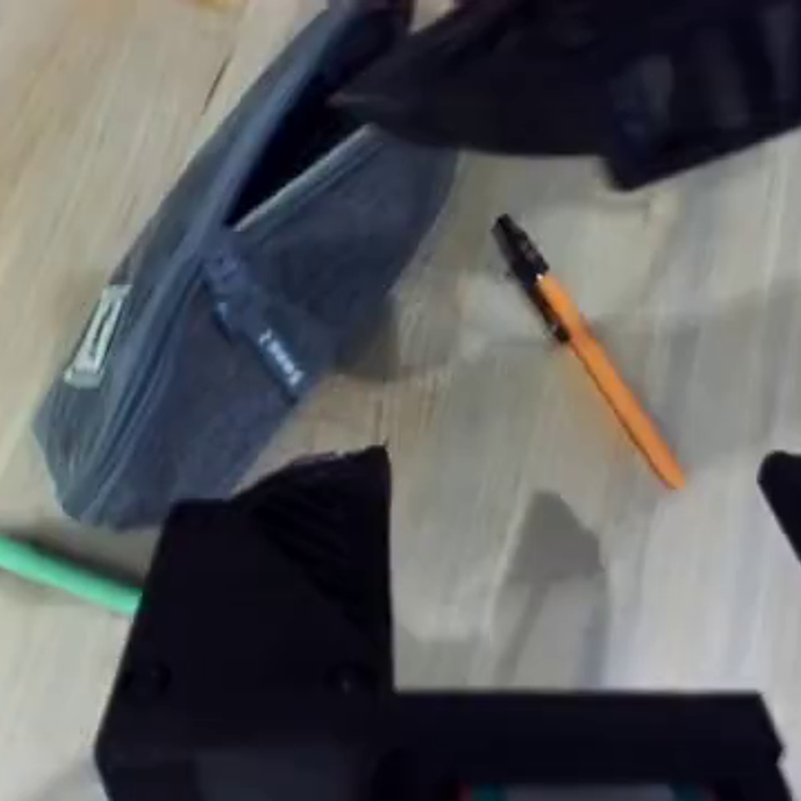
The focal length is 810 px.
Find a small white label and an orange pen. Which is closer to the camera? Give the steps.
Small white label: at (85, 368), depth ~ 27.6 cm
Orange pen: at (566, 323), depth ~ 36.6 cm
Comparison: 27.6 < 36.6
Answer: small white label
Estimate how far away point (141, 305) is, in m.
0.242
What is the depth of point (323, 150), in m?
0.265
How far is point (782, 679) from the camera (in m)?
0.358
